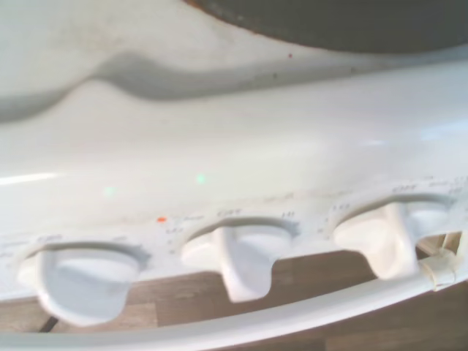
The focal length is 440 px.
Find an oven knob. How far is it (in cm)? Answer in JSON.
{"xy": [243, 252], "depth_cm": 17.9}
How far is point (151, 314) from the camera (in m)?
1.072
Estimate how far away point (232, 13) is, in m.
0.142
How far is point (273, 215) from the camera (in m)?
0.181
